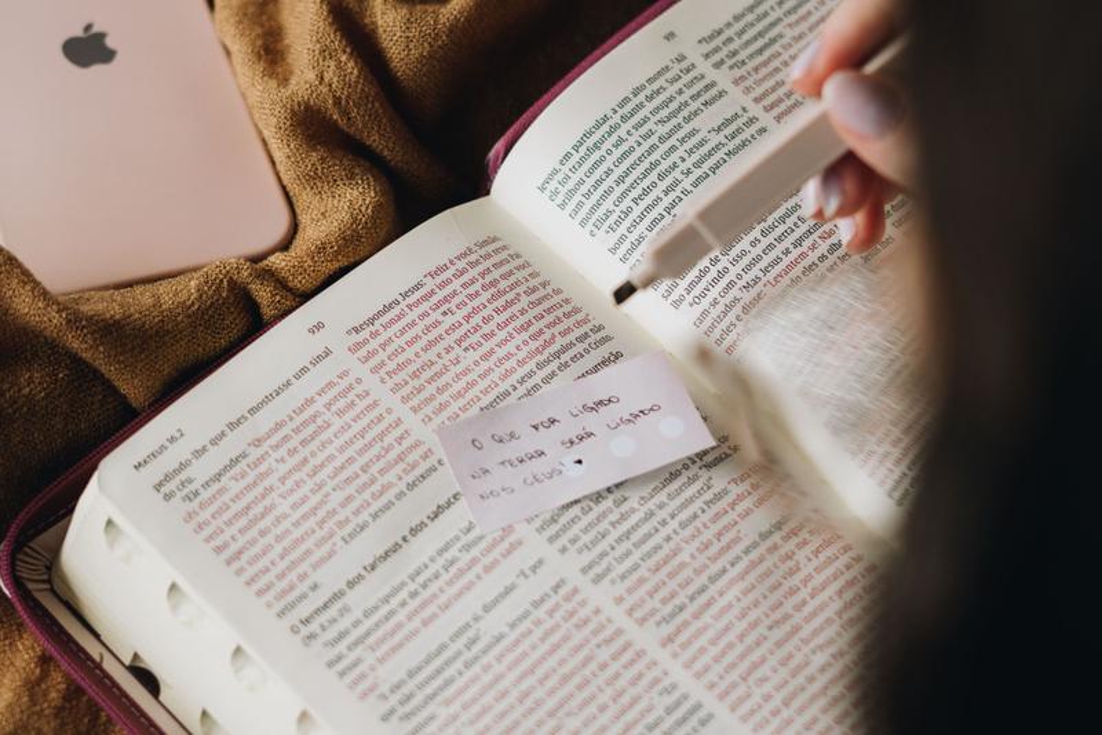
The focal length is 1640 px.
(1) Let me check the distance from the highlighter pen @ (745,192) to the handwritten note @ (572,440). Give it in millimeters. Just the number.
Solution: 76
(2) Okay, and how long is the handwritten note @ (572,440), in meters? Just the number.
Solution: 0.056
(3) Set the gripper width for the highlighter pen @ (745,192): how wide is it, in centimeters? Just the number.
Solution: 1.0
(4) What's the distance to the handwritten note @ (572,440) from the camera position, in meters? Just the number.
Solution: 0.368
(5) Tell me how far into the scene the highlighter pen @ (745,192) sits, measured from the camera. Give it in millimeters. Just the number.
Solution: 324
